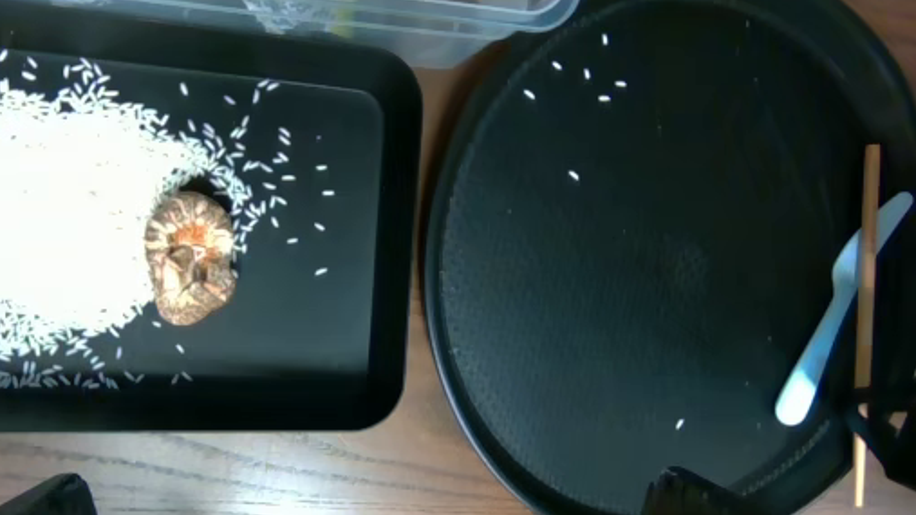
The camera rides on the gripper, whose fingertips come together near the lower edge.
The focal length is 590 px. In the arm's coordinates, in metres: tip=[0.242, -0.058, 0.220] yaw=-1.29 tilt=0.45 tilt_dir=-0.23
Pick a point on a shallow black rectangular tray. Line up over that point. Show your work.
Shallow black rectangular tray: pixel (297, 355)
Spot straight below the gripper: (272, 327)
Offset right in the image: about 0.013 m
Offset up in the image: about -0.015 m
Image right, in the arm's axes = (cos(yaw), sin(yaw)) = (cos(-1.29), sin(-1.29)) = (0.277, -0.961)
Image up, in the arm's axes = (-sin(yaw), cos(yaw)) = (0.961, 0.277)
Move = offset right * image right + offset up * image up = 0.013 * (0.277, -0.961) + (-0.015) * (0.961, 0.277) = (-0.011, -0.017) m
Goal = tip + move = (0.242, -0.058) + (-0.011, -0.017) = (0.231, -0.075) m
Distance to move = sqrt((-0.011)^2 + (-0.017)^2) = 0.02025 m
Already lined up (within 0.02 m)? 0.02025 >= 0.02, so no
